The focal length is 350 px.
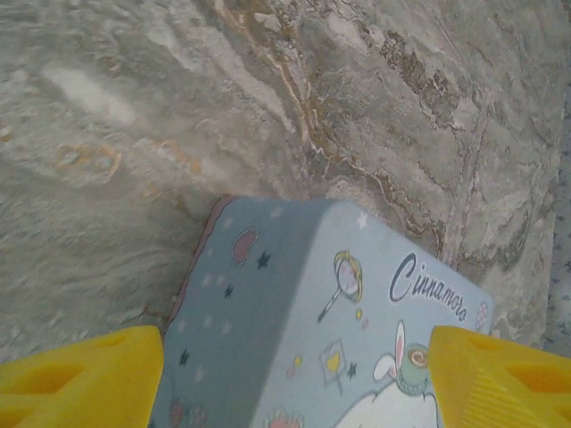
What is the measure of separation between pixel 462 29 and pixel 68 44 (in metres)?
0.32

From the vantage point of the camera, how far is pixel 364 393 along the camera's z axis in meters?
0.14

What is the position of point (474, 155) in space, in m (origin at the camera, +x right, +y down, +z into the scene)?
(0.188, -0.060, 0.354)

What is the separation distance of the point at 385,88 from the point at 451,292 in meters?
0.15

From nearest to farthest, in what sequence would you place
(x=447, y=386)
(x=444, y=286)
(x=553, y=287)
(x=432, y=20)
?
(x=447, y=386)
(x=444, y=286)
(x=432, y=20)
(x=553, y=287)

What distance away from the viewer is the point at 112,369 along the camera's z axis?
0.225ft

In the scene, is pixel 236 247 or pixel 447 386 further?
pixel 236 247

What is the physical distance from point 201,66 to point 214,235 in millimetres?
78

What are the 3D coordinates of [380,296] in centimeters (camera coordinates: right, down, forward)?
(3.5, 3.2, 13.7)

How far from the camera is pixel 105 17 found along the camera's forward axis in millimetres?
134

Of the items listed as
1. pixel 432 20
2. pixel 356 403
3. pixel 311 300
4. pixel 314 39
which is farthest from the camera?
pixel 432 20

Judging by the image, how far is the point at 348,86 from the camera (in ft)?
0.74

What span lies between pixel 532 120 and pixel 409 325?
0.44 m

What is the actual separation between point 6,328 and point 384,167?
0.23m

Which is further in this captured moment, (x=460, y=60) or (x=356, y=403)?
(x=460, y=60)

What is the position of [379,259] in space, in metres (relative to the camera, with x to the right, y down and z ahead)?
(0.034, 0.017, 0.134)

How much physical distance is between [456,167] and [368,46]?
158 millimetres

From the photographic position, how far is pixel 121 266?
146 millimetres

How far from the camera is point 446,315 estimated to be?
0.581ft

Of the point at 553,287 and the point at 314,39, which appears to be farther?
the point at 553,287

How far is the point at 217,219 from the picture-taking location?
0.17 metres

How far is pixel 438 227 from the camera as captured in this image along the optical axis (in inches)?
12.57

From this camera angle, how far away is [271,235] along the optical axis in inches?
5.09
